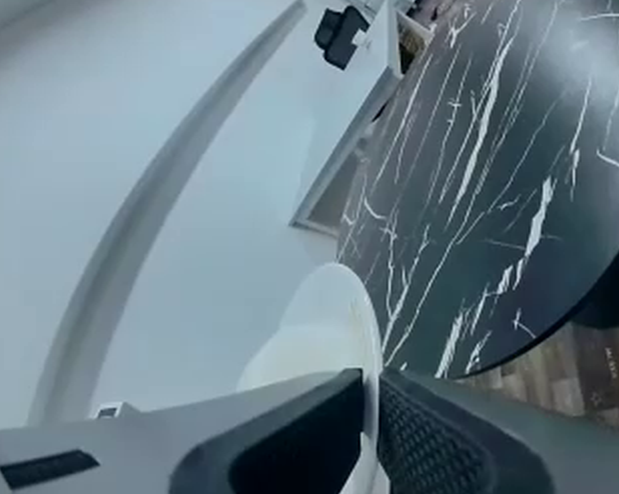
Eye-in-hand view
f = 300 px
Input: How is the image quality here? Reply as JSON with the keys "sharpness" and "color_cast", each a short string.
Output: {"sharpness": "somewhat soft", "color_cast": "cool bluish"}
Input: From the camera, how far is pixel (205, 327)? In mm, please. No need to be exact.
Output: 1252
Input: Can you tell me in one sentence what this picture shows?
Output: A gripper is holding the edge of a thin white dish-like object beside a dark, marble-patterned table, with a pale wall and some white furniture nearby.
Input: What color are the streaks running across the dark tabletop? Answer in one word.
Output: White
